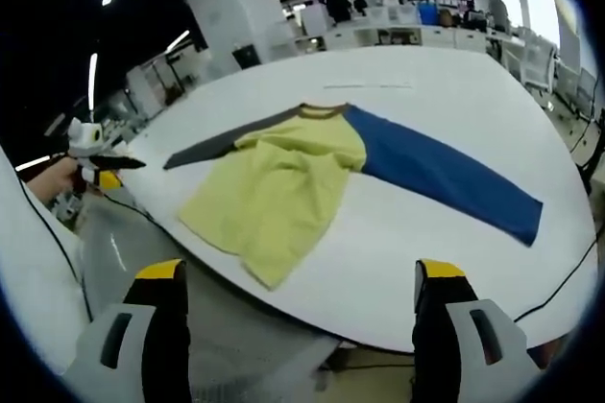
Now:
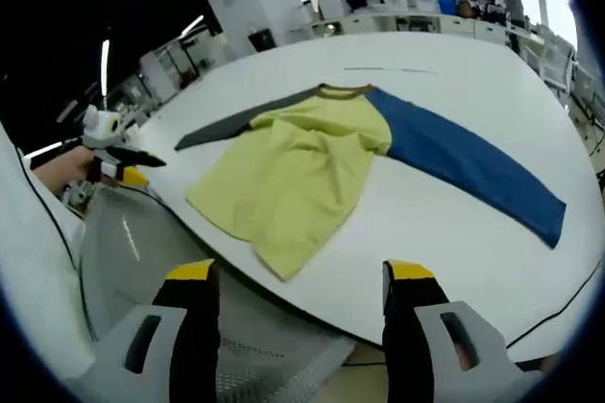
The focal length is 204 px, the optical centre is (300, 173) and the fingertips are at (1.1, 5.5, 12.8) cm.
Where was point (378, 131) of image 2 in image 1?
[354, 149]
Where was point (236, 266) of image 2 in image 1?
[225, 277]
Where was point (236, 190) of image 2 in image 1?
[224, 208]
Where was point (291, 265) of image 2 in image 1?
[276, 275]
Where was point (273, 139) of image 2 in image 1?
[256, 159]
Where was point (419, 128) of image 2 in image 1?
[393, 144]
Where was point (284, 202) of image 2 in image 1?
[268, 219]
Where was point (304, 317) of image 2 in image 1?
[290, 320]
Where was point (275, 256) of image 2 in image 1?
[262, 268]
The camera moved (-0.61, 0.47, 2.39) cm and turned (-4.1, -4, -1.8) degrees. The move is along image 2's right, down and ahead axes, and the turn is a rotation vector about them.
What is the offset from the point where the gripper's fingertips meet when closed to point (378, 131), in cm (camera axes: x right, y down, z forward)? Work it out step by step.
In image 1: (354, 149)
Lens distortion: small
Without the rotation = (354, 149) rotated by (4.1, 4, 1.8) degrees = (371, 135)
Shift in x = 371 − 378 = -7 px, too small to triangulate
Depth by eye ≈ 28.9 cm
Right of the camera ≈ 11.9 cm
Down from the camera ≈ -6.4 cm
From the fingertips = (right, down, depth) − fingertips = (11.9, -6.4, 28.9) − (1.1, 5.5, 12.8) = (10.8, -11.9, 16.1) cm
Between the fingers? no
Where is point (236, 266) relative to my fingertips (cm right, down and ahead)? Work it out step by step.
In image 1: (225, 277)
Lens distortion: too large to triangulate
Depth by eye ≈ 22.4 cm
Right of the camera ≈ -7.8 cm
Down from the camera ≈ 11.4 cm
From the fingertips = (right, down, depth) − fingertips = (-7.8, 11.4, 22.4) − (1.1, 5.5, 12.8) = (-8.9, 5.9, 9.6) cm
Between the fingers? no
